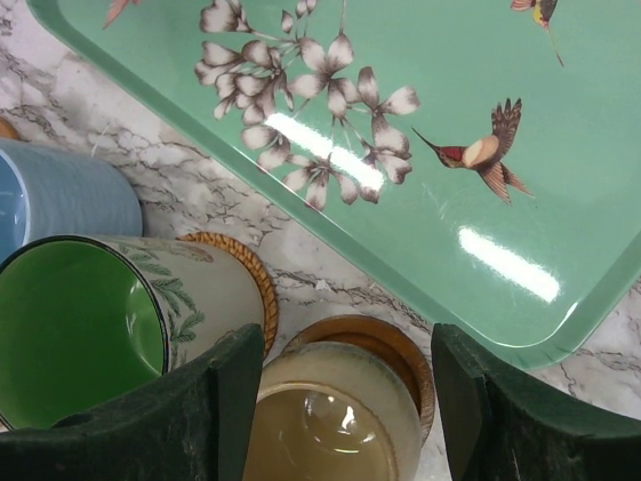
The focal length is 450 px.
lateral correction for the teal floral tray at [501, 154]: right
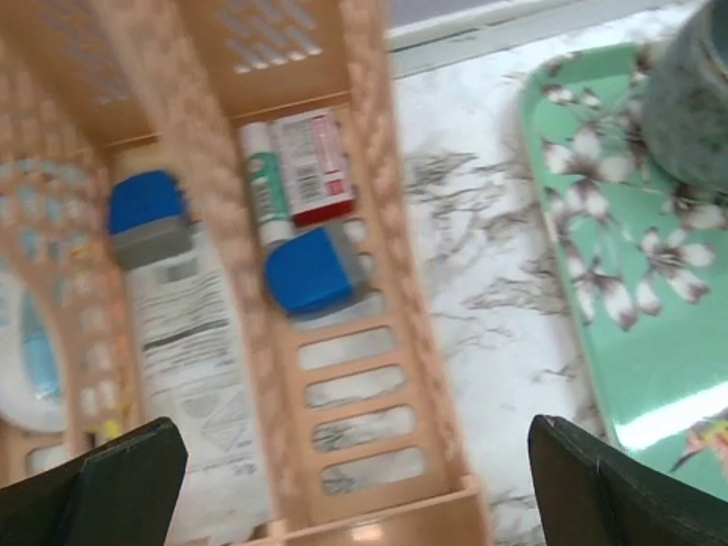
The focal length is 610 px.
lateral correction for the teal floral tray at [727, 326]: right
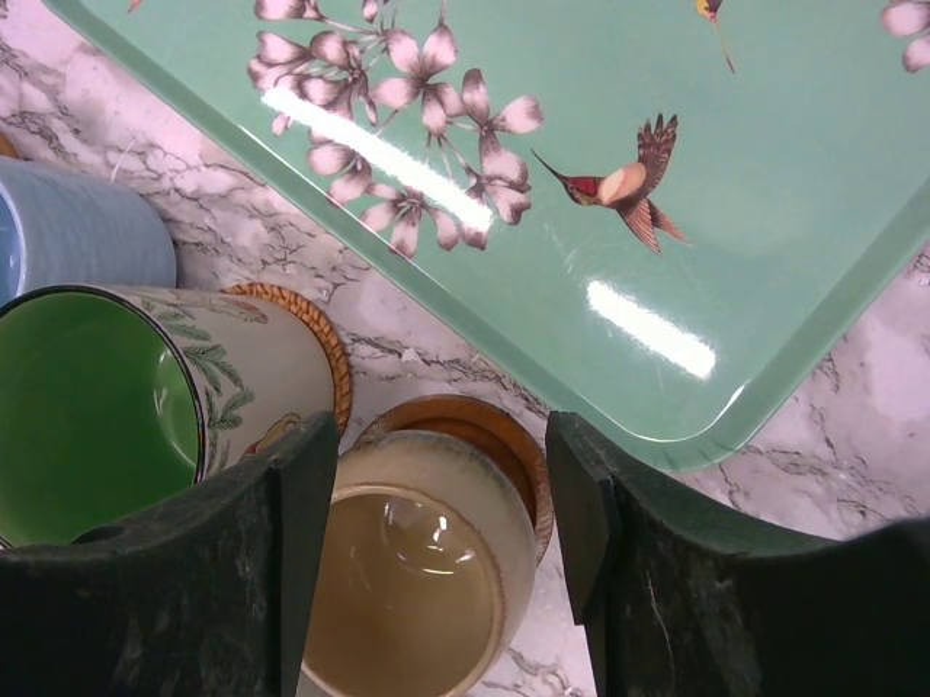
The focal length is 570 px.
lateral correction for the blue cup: left
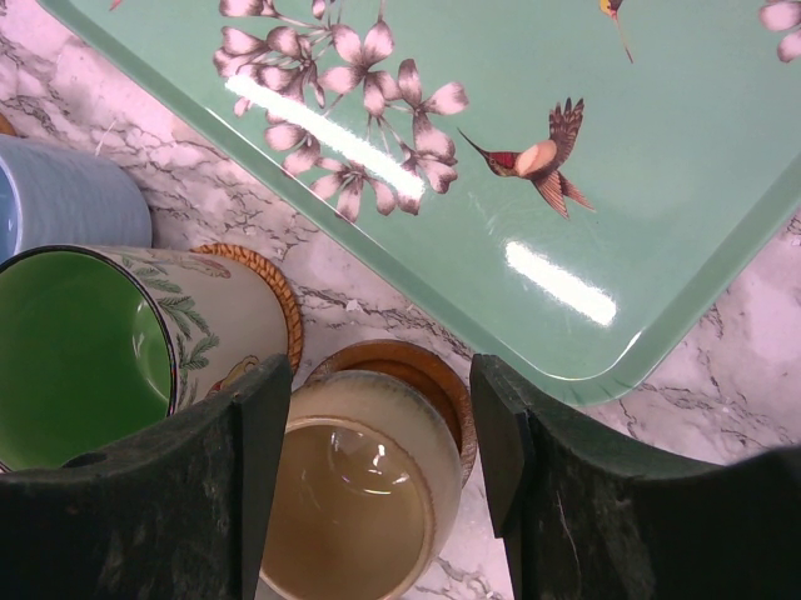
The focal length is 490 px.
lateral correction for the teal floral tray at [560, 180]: right
